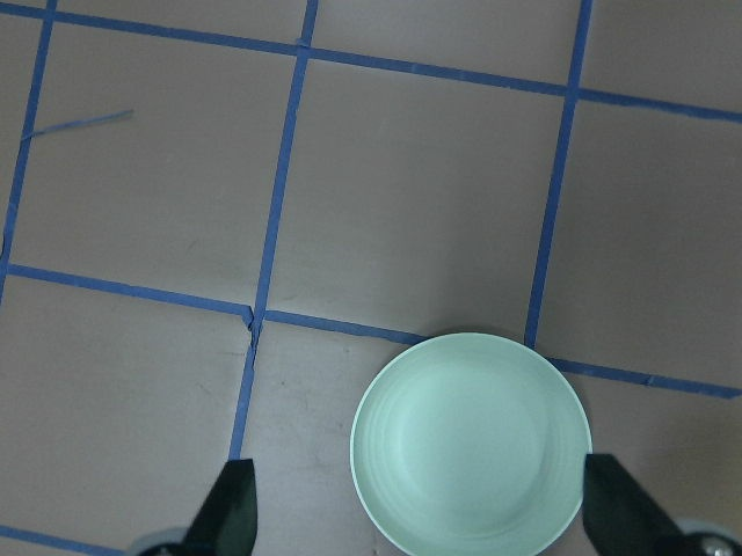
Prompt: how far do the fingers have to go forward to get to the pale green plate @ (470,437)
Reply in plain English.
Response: Close to 296 millimetres.

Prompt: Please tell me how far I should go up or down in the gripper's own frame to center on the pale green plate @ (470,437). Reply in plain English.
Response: It's 113 millimetres down.

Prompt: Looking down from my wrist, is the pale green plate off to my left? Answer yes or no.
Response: No

